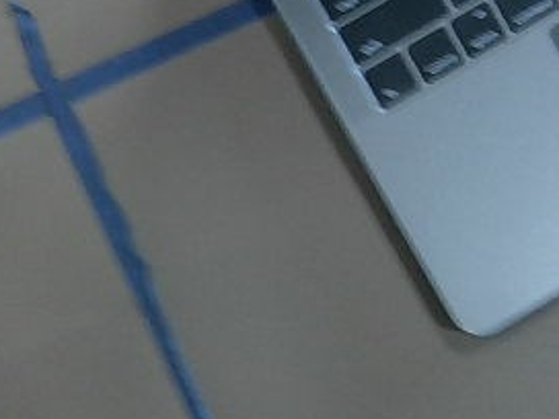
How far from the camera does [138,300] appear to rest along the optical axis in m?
0.34

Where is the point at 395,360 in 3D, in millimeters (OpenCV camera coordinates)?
(42, 55, 350)

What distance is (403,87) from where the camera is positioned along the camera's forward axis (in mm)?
351

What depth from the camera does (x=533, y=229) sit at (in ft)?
1.17

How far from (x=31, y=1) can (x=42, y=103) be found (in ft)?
0.12

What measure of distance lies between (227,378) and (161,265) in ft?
0.15

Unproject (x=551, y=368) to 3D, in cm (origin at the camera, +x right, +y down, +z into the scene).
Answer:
(10.1, 5.9, 35.8)

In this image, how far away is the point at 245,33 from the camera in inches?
13.80

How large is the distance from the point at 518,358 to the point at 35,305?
178mm

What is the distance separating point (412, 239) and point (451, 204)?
0.02 metres

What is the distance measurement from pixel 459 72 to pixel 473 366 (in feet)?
0.35

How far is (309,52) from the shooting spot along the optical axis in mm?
347

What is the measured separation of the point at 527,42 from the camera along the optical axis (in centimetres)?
35.8

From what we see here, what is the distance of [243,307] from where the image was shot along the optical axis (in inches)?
13.60

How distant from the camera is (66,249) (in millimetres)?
339

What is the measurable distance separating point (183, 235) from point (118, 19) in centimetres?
8.2

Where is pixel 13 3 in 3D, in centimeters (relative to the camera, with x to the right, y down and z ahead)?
(-9.6, -7.4, 34.2)

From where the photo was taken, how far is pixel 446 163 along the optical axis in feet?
1.16
